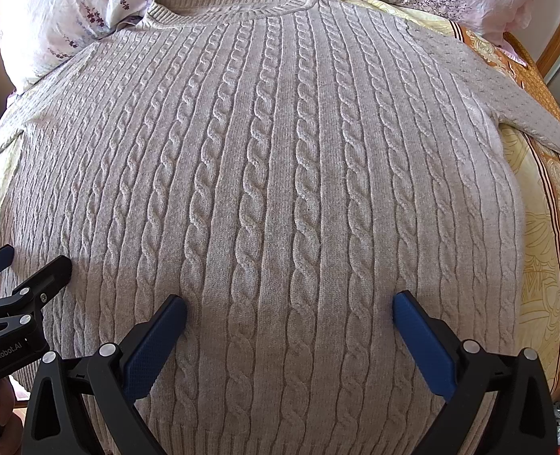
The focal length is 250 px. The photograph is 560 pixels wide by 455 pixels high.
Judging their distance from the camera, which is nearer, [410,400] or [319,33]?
[410,400]

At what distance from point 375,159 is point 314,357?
116 millimetres

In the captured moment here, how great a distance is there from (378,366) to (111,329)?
0.487 feet

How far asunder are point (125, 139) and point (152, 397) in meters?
0.173

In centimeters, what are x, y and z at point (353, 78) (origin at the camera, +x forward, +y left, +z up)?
(16.3, -5.7, 11.7)

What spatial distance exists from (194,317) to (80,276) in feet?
0.280

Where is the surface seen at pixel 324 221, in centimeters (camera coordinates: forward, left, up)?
(12.6, -2.3, 0.3)

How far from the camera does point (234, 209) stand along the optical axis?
129 millimetres

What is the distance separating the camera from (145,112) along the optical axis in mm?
159

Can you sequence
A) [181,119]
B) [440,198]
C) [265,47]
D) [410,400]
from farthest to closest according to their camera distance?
[265,47] > [181,119] > [440,198] > [410,400]

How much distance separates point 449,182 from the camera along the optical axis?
0.132 metres

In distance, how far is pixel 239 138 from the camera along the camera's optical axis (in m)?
0.144

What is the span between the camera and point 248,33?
190 mm

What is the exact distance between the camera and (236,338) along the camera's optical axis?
0.366 feet

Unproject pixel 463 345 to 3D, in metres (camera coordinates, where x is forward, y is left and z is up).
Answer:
(0.060, -0.062, -0.041)

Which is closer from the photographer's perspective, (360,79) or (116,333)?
(116,333)

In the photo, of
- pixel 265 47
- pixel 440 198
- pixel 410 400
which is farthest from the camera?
pixel 265 47

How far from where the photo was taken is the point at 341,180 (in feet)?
0.435

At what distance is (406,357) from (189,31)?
1.154 feet

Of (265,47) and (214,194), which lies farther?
(265,47)

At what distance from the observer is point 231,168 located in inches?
5.40

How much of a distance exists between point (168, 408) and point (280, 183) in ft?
0.467

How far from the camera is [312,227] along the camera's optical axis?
12.6 centimetres
